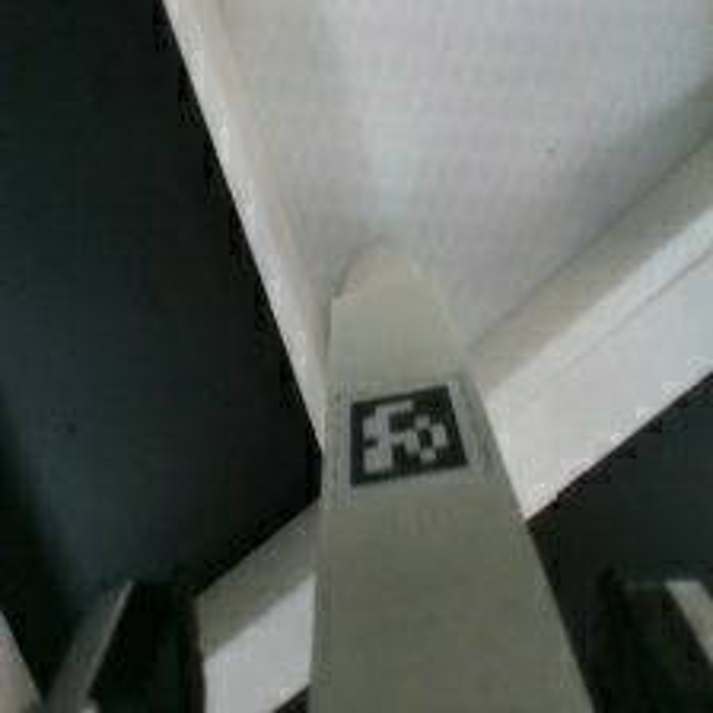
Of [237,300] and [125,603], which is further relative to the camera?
[237,300]

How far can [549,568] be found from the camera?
19.4 centimetres

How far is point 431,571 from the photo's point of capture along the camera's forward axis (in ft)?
0.22

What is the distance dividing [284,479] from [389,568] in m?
0.12

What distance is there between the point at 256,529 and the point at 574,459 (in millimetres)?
114

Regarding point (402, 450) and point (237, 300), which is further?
point (237, 300)

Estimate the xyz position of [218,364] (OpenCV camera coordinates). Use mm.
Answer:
(-51, 3, 180)

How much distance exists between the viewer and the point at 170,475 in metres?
0.19

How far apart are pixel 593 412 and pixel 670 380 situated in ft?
0.07

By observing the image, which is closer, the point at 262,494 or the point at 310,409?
the point at 310,409

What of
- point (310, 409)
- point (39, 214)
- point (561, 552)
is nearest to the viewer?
point (310, 409)

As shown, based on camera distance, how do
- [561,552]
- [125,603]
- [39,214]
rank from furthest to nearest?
[561,552], [39,214], [125,603]

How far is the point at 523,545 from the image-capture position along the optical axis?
6.7cm

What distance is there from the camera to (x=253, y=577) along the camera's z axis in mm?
185

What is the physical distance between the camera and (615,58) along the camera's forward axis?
0.518 ft

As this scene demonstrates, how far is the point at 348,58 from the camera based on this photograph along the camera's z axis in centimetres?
15.8

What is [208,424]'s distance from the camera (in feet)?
0.60

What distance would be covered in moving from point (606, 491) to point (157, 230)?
0.556ft

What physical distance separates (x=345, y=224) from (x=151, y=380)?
7.7 centimetres

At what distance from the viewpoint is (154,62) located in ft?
0.53

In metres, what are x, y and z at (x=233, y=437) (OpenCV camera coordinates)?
(-0.047, 0.018, 0.185)

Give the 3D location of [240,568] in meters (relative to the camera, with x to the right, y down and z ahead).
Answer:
(-0.046, 0.047, 0.192)

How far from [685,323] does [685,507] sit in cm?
6.2
